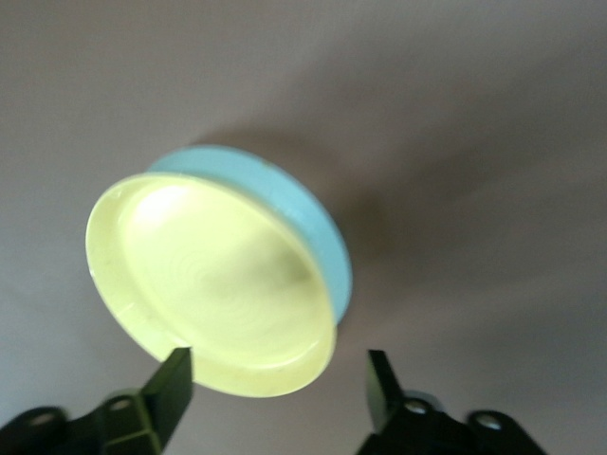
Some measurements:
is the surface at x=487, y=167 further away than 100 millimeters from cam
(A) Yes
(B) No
(A) Yes
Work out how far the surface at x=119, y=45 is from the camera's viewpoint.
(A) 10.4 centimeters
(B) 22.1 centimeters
(B) 22.1 centimeters
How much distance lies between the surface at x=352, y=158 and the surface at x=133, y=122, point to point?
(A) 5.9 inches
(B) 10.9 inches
(A) 5.9 inches
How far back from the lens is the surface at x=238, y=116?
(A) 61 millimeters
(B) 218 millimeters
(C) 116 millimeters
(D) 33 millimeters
(B) 218 millimeters
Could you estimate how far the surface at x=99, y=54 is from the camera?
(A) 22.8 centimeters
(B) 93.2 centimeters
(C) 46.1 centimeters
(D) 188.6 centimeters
(A) 22.8 centimeters
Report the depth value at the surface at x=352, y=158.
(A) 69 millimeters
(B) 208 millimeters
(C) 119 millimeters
(B) 208 millimeters
